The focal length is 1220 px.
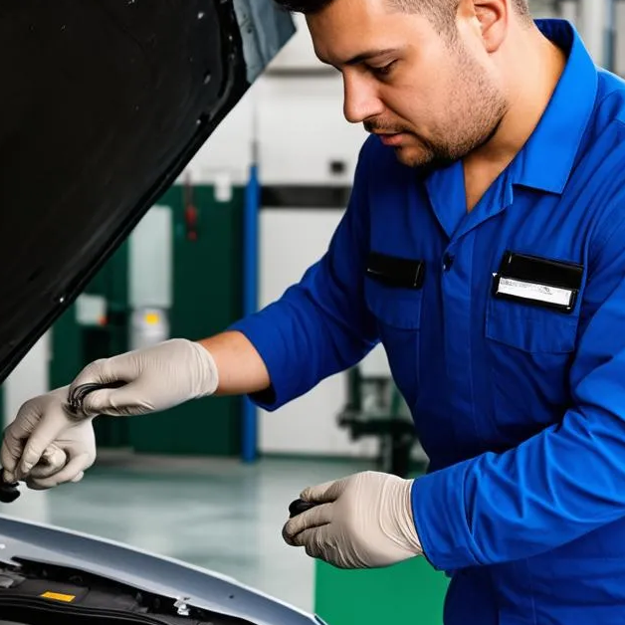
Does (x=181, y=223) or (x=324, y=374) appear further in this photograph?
(x=181, y=223)

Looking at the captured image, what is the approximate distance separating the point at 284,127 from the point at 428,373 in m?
6.22

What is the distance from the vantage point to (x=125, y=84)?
1765 millimetres

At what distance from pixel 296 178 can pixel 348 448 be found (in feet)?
5.71

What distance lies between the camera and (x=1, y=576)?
209cm

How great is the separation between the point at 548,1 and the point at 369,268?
6.06 metres

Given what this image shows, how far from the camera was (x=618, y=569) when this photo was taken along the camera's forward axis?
1566 mm

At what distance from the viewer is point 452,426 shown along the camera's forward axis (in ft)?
5.52

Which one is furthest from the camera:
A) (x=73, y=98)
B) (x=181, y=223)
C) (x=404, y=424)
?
(x=181, y=223)

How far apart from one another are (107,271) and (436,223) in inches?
235

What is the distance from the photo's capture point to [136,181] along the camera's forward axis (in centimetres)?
193

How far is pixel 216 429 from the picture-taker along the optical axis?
749 cm

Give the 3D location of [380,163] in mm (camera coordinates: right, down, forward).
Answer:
(102, -223, 1838)

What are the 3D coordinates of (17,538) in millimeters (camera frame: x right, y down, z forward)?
(-561, 430, 2284)

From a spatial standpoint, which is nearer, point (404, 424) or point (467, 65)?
point (467, 65)

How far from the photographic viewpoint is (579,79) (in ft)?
5.32

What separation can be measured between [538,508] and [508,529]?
1.7 inches

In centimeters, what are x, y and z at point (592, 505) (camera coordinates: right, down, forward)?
(33, 22, 142)

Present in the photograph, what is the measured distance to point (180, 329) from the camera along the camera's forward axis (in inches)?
292

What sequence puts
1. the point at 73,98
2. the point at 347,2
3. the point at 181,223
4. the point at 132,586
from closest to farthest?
the point at 347,2
the point at 73,98
the point at 132,586
the point at 181,223

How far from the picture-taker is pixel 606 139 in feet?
5.12

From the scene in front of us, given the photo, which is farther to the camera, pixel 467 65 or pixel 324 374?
pixel 324 374

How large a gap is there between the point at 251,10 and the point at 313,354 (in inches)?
20.9
